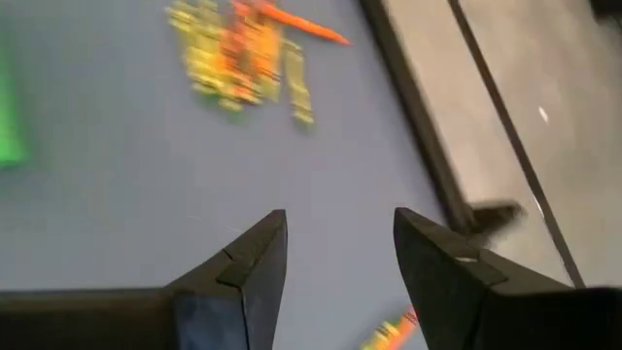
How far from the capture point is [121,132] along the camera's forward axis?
24.4 centimetres

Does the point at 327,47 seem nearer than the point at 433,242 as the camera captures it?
No

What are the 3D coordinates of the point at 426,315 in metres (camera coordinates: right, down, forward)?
(0.031, 0.037, 0.082)

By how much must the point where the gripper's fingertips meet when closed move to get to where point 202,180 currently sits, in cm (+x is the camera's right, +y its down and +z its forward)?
(-9.7, -1.3, 14.7)

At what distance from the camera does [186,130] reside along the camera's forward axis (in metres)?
0.260

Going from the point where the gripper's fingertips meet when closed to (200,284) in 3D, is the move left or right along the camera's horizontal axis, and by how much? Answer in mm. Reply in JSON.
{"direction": "left", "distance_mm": 31}

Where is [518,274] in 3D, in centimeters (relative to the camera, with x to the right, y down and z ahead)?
(4.1, 2.0, 6.2)

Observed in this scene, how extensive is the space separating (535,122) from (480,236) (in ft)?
5.496

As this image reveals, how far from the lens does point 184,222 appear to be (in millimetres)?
246

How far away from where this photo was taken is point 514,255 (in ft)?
4.596

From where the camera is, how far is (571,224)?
1549mm

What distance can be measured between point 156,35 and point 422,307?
288 mm

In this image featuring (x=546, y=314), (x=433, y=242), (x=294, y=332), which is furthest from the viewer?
(x=294, y=332)

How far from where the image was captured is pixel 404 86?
32.0cm

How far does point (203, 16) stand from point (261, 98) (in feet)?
0.295

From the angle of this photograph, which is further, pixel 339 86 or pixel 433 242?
pixel 339 86

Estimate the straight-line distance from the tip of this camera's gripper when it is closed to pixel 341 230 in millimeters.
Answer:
178

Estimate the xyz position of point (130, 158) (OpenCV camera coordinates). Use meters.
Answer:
(-0.138, -0.011, 0.243)

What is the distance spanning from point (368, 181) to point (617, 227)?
6.862ft

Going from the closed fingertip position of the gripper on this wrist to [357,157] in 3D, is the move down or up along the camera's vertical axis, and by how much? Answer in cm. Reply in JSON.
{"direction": "up", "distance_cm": 3.5}

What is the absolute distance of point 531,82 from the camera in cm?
165.8

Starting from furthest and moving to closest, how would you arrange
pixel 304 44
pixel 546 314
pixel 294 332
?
pixel 304 44
pixel 294 332
pixel 546 314

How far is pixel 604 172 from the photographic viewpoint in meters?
1.702

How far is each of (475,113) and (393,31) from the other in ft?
4.495

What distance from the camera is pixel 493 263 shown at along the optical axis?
0.216 ft

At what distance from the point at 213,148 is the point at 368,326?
20.3 cm

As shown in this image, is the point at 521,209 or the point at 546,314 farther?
the point at 521,209
